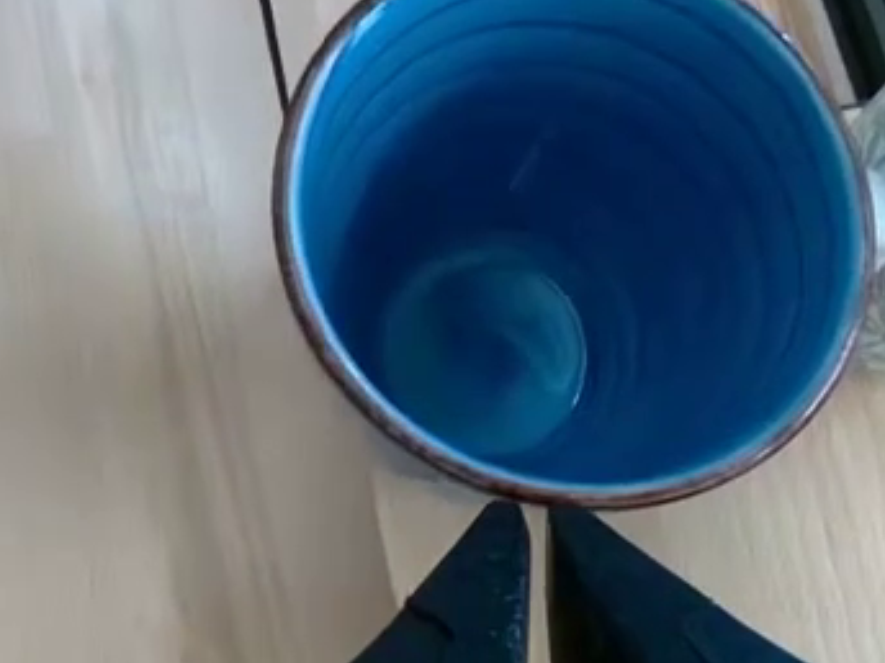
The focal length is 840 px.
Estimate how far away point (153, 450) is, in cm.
24.6
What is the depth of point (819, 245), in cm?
12.8
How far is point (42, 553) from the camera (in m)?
0.237
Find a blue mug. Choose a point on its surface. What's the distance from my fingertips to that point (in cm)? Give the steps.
Where the fingertips would meet: at (544, 533), depth: about 10.9 cm
Blue mug: at (569, 201), depth: about 17.9 cm
Ahead = object depth - fingertip depth = 17.9 - 10.9 = 7.0 cm
Right of the fingertips: about 1.2 cm
Down from the fingertips: about -5.9 cm
Distance = sqrt(ahead^2 + right^2 + down^2) = sqrt(7.0^2 + 1.2^2 + (-5.9)^2) = 9.2 cm
